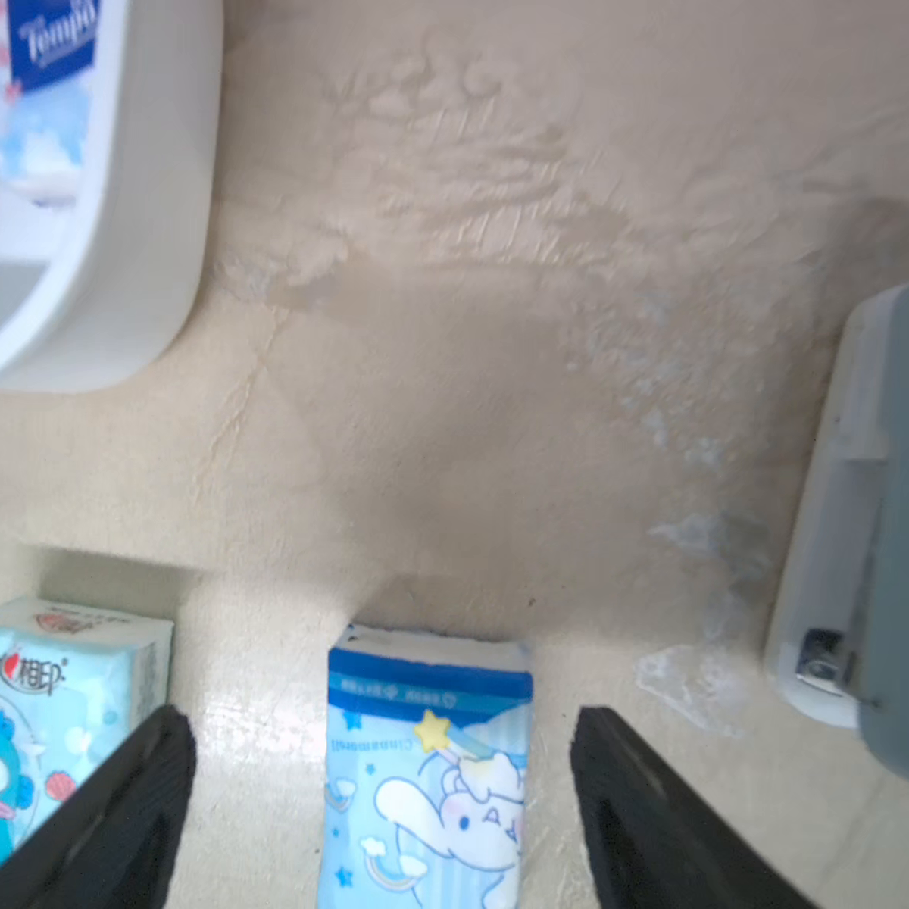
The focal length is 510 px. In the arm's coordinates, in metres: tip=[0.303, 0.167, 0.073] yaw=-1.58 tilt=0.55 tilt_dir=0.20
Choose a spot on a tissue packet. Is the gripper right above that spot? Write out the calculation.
Tissue packet: pixel (428, 724)
Where the gripper would land: (402, 675)
Offset right in the picture ≈ 0.007 m
Offset up in the picture ≈ -0.011 m
Picture right, in the arm's axes = (cos(yaw), sin(yaw)) = (cos(-1.58), sin(-1.58)) = (-0.009, -1.000)
Picture up, in the arm's axes = (-sin(yaw), cos(yaw)) = (1.000, -0.009)
Move = offset right × picture right + offset up × picture up = 0.007 × (-0.009, -1.000) + (-0.011) × (1.000, -0.009) = (-0.011, -0.007) m
Target = tip + move = (0.303, 0.167) + (-0.011, -0.007) = (0.292, 0.160) m
Distance to move = √((-0.011)² + (-0.007)²) = 0.013 m
Lined up (within 0.02 m)? 0.013 < 0.02, so yes
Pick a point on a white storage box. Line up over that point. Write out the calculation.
White storage box: pixel (90, 276)
Where the gripper would land: (402, 675)
Offset right in the picture ≈ -0.062 m
Offset up in the picture ≈ 0.083 m
Picture right, in the arm's axes = (cos(yaw), sin(yaw)) = (cos(-1.58), sin(-1.58)) = (-0.009, -1.000)
Picture up, in the arm's axes = (-sin(yaw), cos(yaw)) = (1.000, -0.009)
Move = offset right × picture right + offset up × picture up = -0.062 × (-0.009, -1.000) + 0.083 × (1.000, -0.009) = (0.084, 0.061) m
Target = tip + move = (0.303, 0.167) + (0.084, 0.061) = (0.387, 0.228) m
Distance to move = √(0.084² + 0.061²) = 0.104 m
Lined up before moving (within 0.02 m)? 0.104 ≥ 0.02, so no
